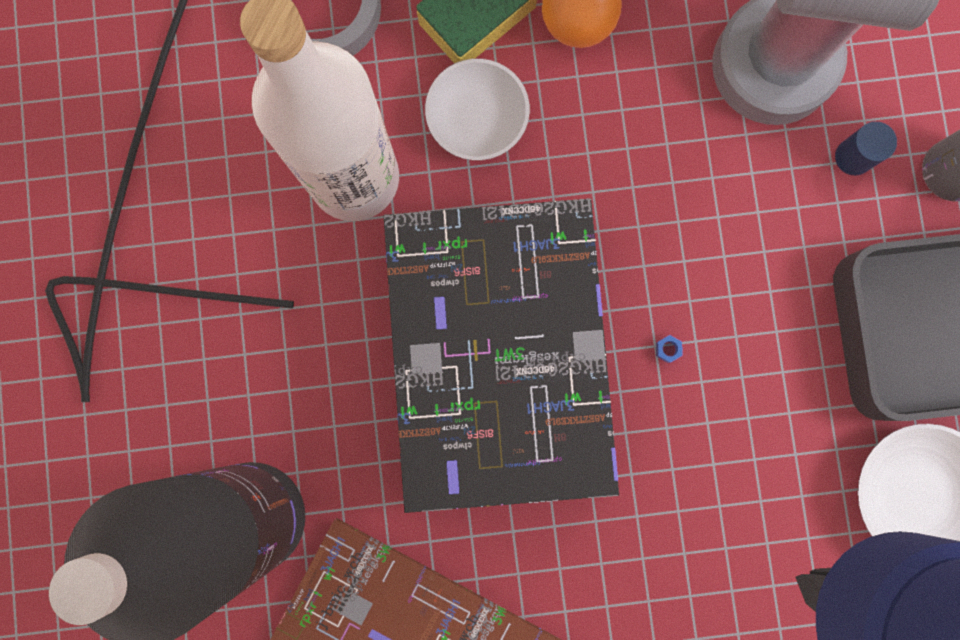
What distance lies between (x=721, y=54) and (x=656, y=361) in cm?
25.4

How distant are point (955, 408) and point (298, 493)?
517mm

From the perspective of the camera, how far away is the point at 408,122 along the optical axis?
766mm

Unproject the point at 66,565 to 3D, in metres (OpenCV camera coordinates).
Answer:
(-0.192, 0.114, 0.424)

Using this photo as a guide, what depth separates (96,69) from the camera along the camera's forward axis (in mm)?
772

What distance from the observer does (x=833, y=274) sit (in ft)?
2.466

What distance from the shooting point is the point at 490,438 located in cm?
67.3

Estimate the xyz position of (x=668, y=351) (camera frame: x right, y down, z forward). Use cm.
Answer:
(15.4, 2.6, 74.5)

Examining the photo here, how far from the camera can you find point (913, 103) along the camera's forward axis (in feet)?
2.515

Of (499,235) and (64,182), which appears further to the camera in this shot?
(64,182)

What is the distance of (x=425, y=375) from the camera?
2.226ft

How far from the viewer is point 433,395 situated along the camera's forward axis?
0.677m

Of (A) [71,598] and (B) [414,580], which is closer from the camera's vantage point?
(A) [71,598]

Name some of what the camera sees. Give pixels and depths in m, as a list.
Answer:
- box (499, 356): 0.680 m

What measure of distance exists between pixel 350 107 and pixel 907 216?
0.479 meters

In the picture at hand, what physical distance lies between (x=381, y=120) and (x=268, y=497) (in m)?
0.273

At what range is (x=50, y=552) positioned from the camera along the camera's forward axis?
73.0 centimetres

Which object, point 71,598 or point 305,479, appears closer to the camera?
point 71,598
